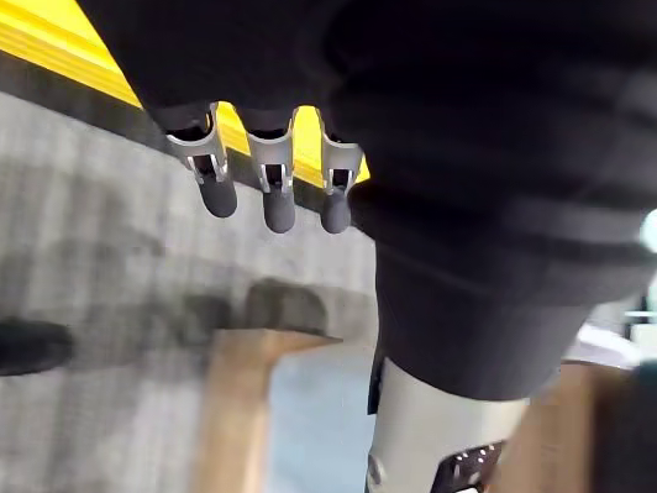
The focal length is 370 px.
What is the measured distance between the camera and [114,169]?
23.06 inches

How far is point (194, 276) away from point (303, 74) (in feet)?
2.006

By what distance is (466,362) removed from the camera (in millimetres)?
77

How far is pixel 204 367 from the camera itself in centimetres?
62.2

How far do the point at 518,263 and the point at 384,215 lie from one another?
0.025 meters

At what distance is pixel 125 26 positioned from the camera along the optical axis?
0.240 ft

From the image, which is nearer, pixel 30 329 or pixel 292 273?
pixel 30 329

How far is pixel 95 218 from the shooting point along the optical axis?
56.1cm

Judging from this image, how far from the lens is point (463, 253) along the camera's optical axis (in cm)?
6.4

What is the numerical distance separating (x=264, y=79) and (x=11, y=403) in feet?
1.940

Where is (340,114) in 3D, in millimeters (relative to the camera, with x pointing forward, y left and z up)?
(71, -2, 24)

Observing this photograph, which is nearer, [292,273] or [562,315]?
[562,315]

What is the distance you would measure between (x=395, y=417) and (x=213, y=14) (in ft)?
0.313

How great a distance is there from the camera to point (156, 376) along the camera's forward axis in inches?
22.76

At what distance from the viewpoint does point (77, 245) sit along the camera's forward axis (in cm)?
54.1

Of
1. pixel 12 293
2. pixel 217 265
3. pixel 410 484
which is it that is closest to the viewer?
pixel 410 484

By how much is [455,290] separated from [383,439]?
0.058 metres

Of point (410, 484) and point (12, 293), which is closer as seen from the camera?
point (410, 484)

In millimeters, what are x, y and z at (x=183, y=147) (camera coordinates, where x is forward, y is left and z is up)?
(136, 50, 33)

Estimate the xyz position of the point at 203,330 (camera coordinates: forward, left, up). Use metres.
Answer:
(0.633, 0.210, -0.142)

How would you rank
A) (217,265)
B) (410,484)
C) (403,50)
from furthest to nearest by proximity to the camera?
(217,265) → (410,484) → (403,50)

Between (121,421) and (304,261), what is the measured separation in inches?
16.42

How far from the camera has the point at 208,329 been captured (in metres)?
0.640
